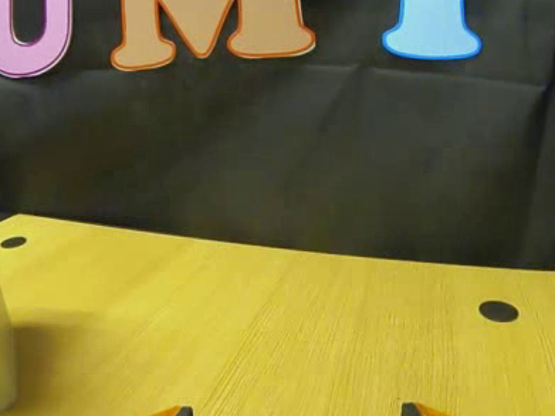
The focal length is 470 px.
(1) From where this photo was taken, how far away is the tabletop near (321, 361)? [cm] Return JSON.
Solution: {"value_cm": 44.6}
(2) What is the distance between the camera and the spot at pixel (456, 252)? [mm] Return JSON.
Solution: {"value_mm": 752}
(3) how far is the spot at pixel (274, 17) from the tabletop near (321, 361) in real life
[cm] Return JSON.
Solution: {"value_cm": 59.8}
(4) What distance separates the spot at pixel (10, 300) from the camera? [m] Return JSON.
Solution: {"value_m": 0.576}
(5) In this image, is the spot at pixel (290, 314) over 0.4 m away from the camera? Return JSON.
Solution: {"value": true}
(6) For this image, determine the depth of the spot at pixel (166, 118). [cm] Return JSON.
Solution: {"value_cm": 81.5}
